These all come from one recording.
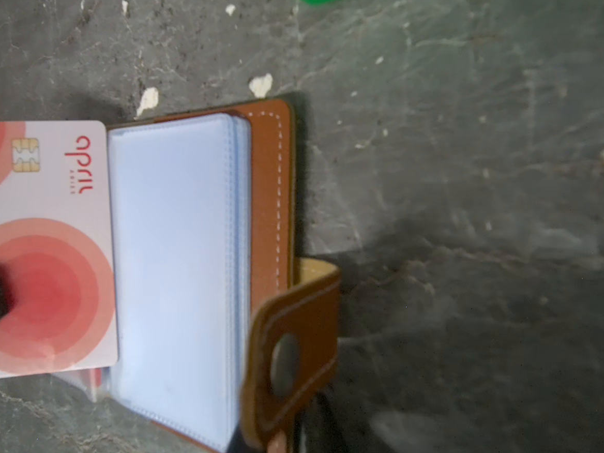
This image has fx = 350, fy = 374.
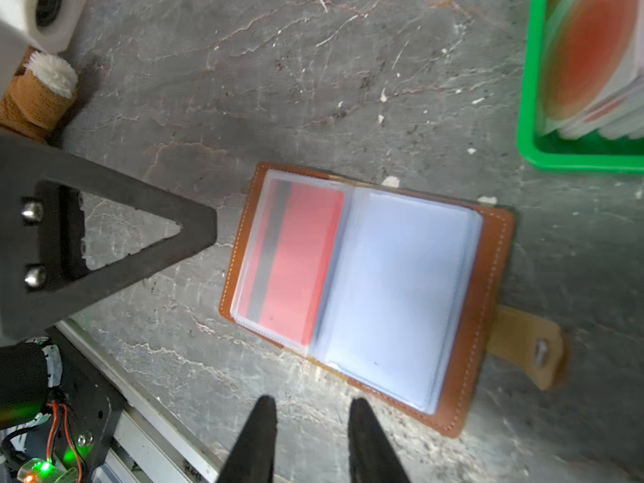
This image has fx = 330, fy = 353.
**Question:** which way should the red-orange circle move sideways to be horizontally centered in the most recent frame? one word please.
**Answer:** left

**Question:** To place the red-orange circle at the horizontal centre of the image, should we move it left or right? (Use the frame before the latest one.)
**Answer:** right

